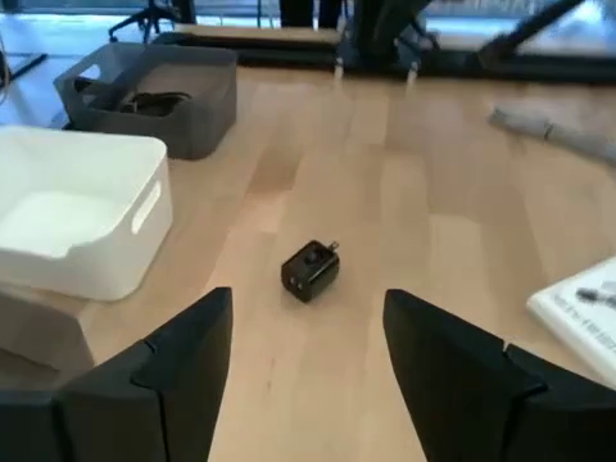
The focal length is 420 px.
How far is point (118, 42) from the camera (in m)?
0.566
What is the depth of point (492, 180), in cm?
44.4
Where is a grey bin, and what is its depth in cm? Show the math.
Position in the image: (193, 71)
Edges: (60, 93), (235, 106)
Size in the image = √((235 - 60)² + (106 - 93)²) = 175 px
Actual size ≈ 21.2 cm
Distance = focal length · actual size / size in the image = 420 · 21.2 / 175 = 50.9 cm
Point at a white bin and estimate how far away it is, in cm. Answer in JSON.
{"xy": [49, 220], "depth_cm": 42.8}
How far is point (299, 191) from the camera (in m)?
0.448
